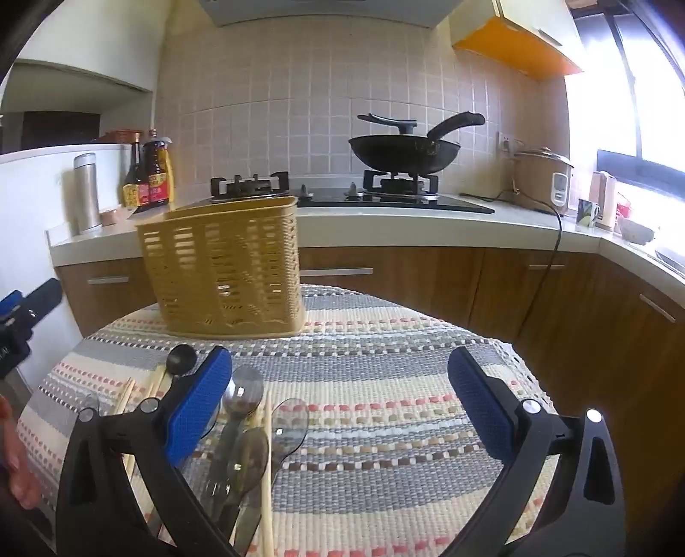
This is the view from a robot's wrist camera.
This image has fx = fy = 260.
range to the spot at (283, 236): 24.8cm.
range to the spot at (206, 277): 25.2cm.
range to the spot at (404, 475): 15.3cm.
